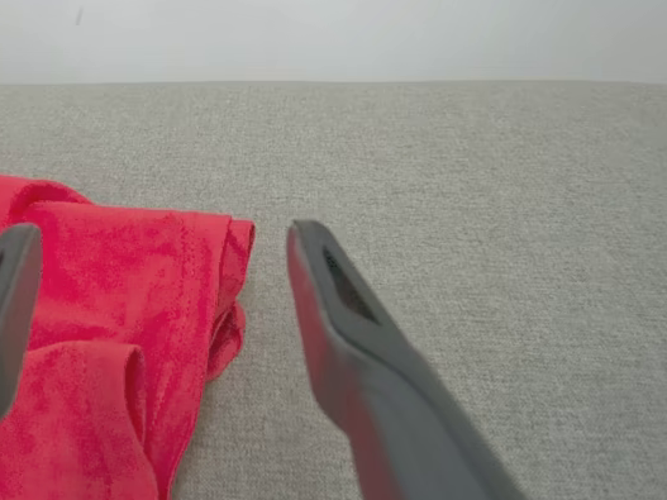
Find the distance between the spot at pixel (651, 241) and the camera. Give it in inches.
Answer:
The camera is 11.9 in from the spot at pixel (651, 241).
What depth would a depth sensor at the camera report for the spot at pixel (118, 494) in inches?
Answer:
Somewhere near 5.8 in.
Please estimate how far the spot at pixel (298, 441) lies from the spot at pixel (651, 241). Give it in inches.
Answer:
The distance is about 7.4 in.
